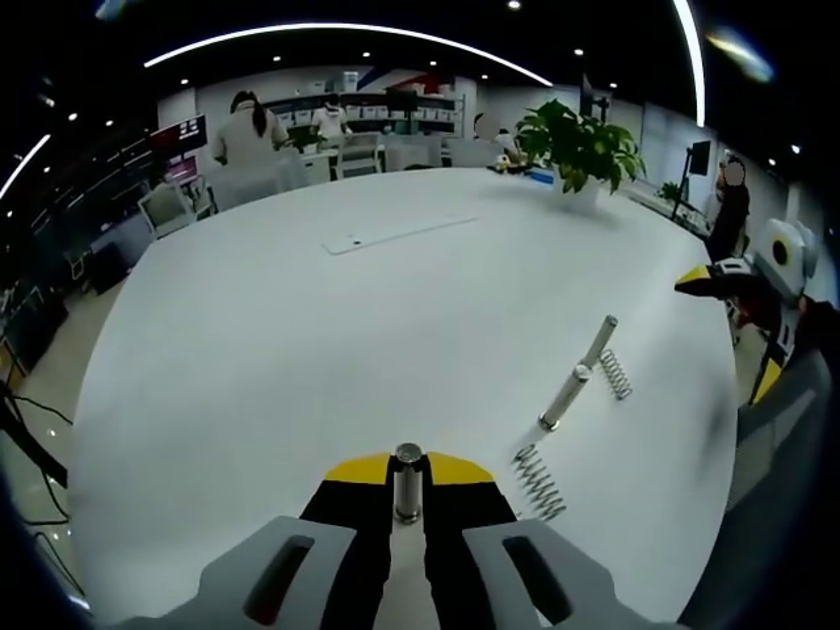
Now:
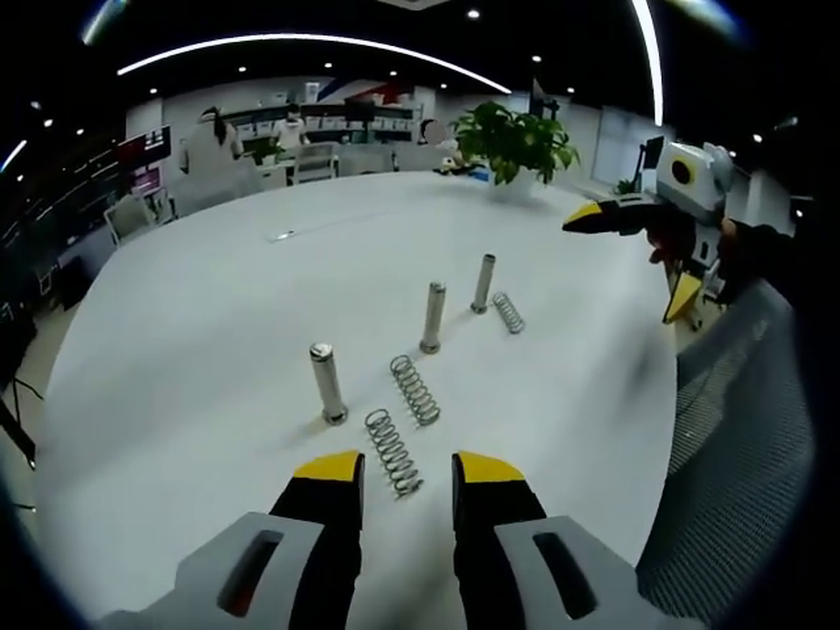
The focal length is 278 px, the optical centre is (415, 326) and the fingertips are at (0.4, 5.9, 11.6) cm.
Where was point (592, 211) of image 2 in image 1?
[702, 275]
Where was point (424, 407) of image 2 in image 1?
[551, 498]
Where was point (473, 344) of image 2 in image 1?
[587, 416]
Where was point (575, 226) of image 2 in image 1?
[685, 284]
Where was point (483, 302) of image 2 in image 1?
[594, 363]
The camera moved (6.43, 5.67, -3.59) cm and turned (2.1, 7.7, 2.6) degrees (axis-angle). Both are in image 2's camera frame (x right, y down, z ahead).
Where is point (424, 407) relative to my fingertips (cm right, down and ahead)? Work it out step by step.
Same point in image 1: (551, 498)
Lens distortion: too large to triangulate
Estimated depth ≈ 17.7 cm
Right of the camera = (x - centre x) * depth / focal length = (424 - 415) * 17.7 / 278 = 0.6 cm
Down from the camera = (y - centre y) * depth / focal length = (407 - 326) * 17.7 / 278 = 5.2 cm
From the fingertips = (right, down, depth) - fingertips = (0.6, 5.2, 17.7) - (0.4, 5.9, 11.6) = (0.2, -0.7, 6.1) cm
Is that point where the fingertips would close? no
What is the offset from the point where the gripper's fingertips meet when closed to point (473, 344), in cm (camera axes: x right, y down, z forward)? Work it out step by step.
Same point in image 1: (587, 416)
Lens distortion: too large to triangulate
Estimated depth ≈ 23.1 cm
Right of the camera = (x - centre x) * depth / focal length = (473 - 415) * 23.1 / 278 = 4.8 cm
Down from the camera = (y - centre y) * depth / focal length = (344 - 326) * 23.1 / 278 = 1.5 cm
From the fingertips = (right, down, depth) - fingertips = (4.8, 1.5, 23.1) - (0.4, 5.9, 11.6) = (4.4, -4.4, 11.5) cm
Is that point where the fingertips would close? no
